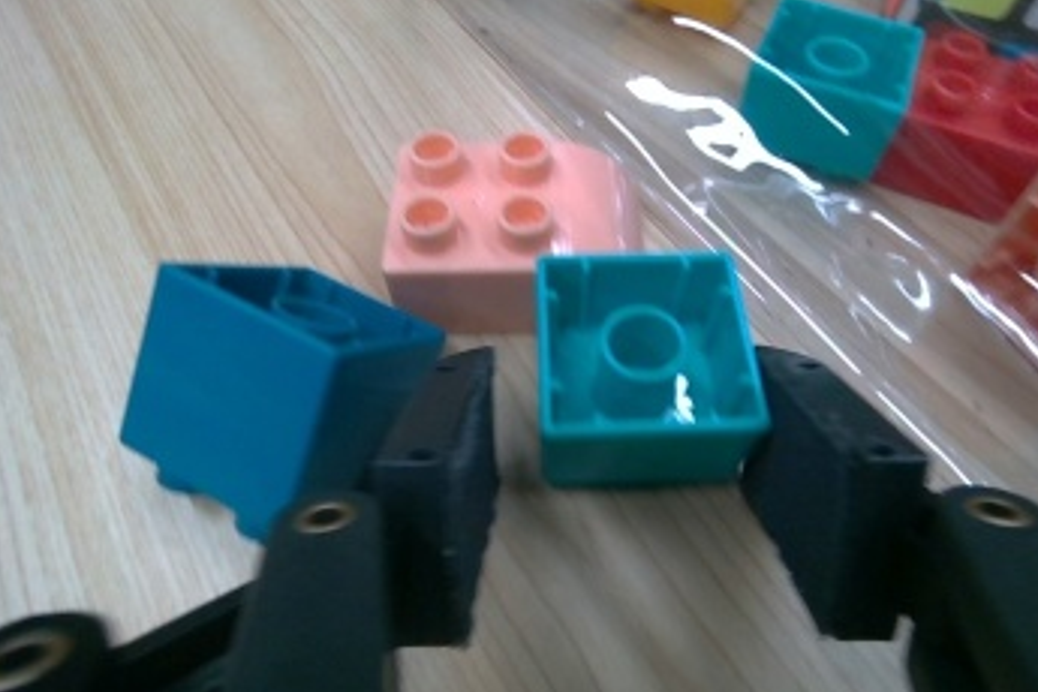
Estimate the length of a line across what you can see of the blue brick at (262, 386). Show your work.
True span ~ 4.1 cm
Opposite edges: (210, 498), (317, 273)
Span in the image = sqrt((317 - 210)**2 + (498 - 273)**2) = 249 px
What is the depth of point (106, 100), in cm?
15.6
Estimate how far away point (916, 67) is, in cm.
12.9
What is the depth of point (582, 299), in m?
0.104
